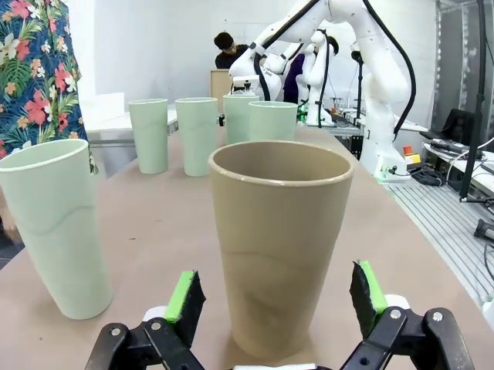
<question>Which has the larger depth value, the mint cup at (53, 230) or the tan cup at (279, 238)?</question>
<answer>The mint cup</answer>
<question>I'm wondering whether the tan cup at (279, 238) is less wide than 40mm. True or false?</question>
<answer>False</answer>
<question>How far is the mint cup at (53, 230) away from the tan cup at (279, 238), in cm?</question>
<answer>16.8cm</answer>
